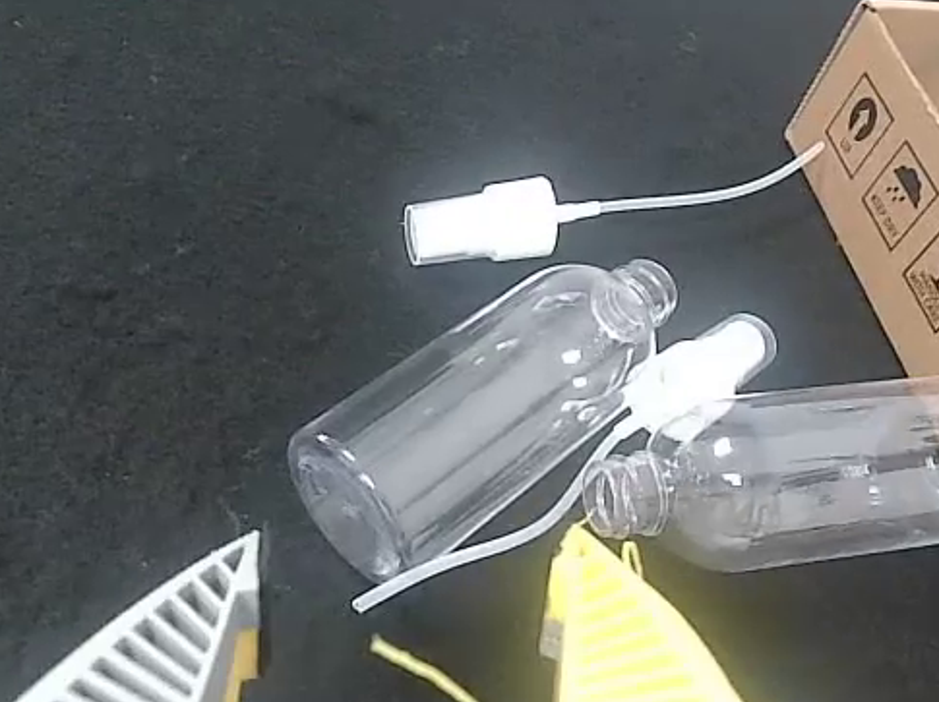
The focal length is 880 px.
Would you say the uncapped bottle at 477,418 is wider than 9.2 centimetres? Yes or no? No
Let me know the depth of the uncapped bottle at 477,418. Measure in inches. 7.6 inches
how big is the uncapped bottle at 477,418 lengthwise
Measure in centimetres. 11.1 centimetres
